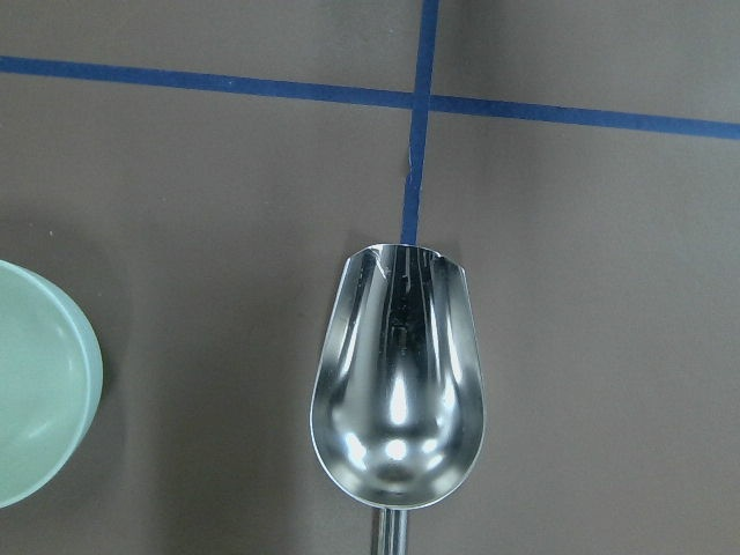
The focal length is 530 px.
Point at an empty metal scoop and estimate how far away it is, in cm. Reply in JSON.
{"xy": [399, 393], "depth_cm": 30.4}
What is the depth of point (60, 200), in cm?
32.8
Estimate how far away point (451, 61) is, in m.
0.33
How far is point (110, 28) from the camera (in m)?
0.33
